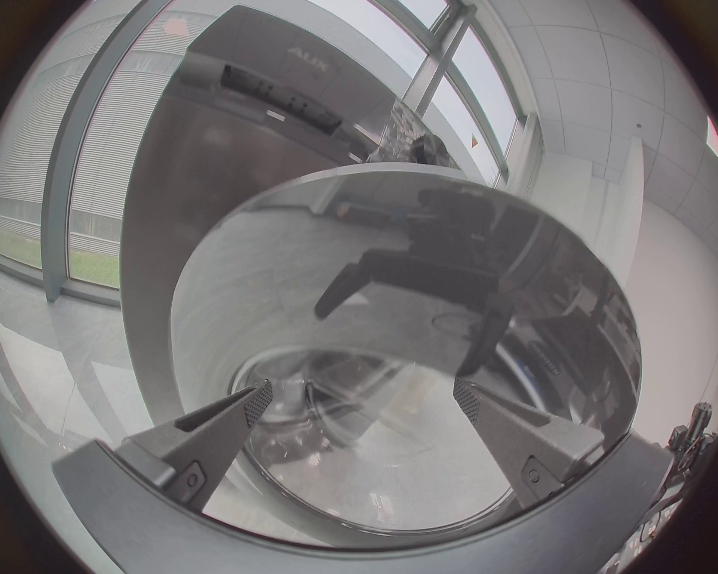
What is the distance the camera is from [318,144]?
157 millimetres

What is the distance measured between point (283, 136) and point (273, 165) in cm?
2.8

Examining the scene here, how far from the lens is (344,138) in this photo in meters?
0.162

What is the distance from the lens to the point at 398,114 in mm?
175

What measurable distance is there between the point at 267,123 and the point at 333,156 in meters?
0.069

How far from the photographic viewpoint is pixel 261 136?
0.428 ft

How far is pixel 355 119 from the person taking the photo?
0.154 metres

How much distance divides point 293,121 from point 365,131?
0.238 feet

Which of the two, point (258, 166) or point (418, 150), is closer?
point (258, 166)

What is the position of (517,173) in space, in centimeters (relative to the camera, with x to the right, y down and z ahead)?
(169.2, -118.9, 151.2)

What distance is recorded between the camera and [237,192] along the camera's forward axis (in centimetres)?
14.5

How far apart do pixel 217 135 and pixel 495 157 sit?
7.716ft

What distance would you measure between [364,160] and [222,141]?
0.450 ft

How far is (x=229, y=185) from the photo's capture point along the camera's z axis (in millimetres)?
138

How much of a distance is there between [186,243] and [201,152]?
8.2cm

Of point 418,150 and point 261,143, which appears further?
point 418,150

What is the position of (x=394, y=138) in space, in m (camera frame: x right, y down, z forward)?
(0.041, -0.166, 0.183)

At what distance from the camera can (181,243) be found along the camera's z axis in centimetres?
13.7

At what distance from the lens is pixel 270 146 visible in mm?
139

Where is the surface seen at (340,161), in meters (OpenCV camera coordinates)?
(-0.018, -0.125, 0.175)
